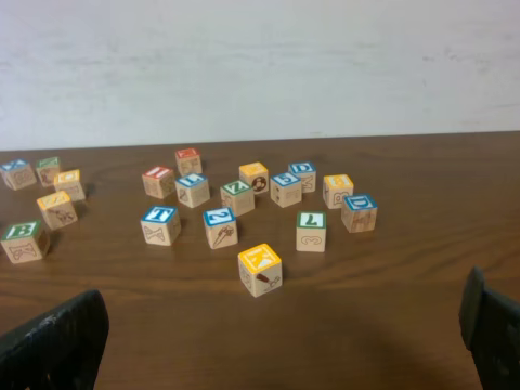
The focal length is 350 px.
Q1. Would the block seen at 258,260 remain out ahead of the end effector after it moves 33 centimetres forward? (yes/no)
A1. No

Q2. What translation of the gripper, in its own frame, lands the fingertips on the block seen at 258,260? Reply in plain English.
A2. The fingertips will meet the block seen at 258,260 after a gripper-frame move of 2.1 centimetres left, 11.0 centimetres down and 18.4 centimetres forward.

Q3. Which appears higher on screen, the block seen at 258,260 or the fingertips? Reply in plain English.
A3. The block seen at 258,260 is higher in the camera image.

